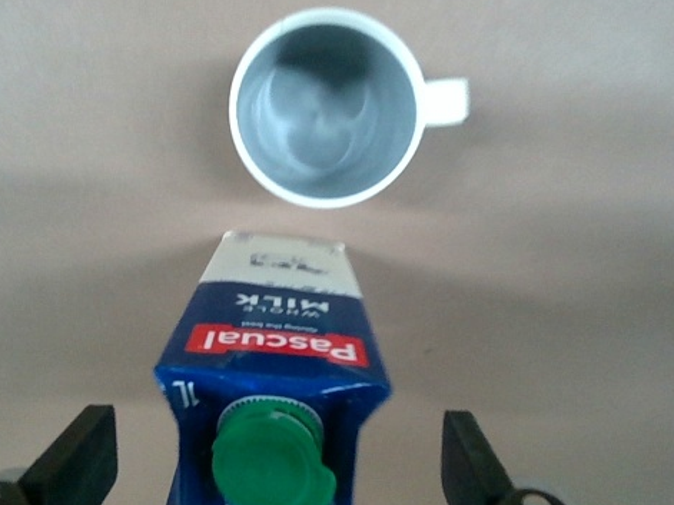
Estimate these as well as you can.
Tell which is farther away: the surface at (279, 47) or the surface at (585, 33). The surface at (585, 33) lies farther out.
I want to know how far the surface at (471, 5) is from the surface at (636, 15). I get 9.8 cm.
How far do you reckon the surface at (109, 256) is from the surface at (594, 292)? It comes to 30.7 cm.
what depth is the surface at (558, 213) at It's about 34.8 cm away.
